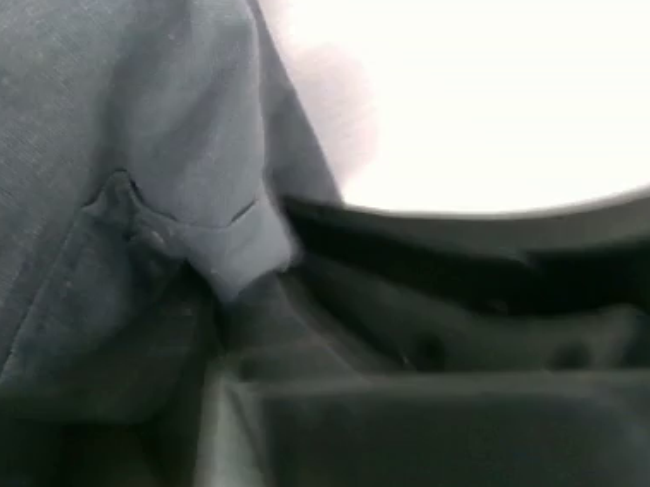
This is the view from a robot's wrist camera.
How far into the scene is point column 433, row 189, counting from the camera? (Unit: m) Roughly 0.262 meters.
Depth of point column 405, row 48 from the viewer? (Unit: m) Roughly 0.208 meters.
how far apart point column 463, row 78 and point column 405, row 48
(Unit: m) Roughly 0.033 meters.
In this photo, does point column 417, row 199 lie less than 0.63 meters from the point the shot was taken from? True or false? True.
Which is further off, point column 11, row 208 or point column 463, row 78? Point column 463, row 78.
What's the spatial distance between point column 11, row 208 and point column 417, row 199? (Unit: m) Roughly 0.170 meters.
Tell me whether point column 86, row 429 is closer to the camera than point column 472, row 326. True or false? True.
